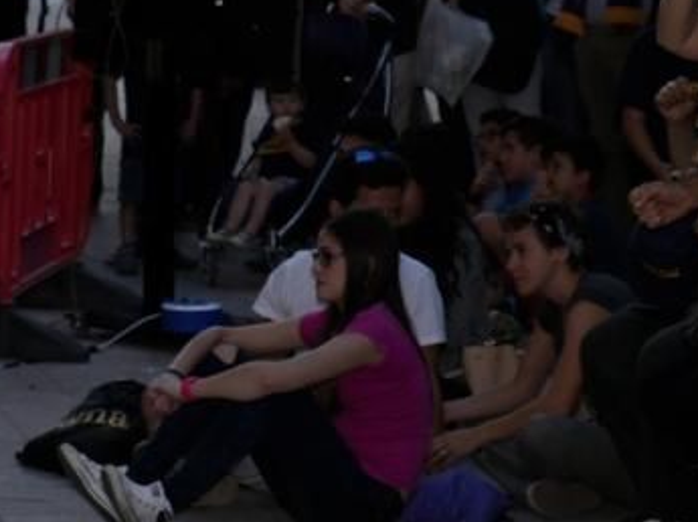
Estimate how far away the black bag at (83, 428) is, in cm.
974.2
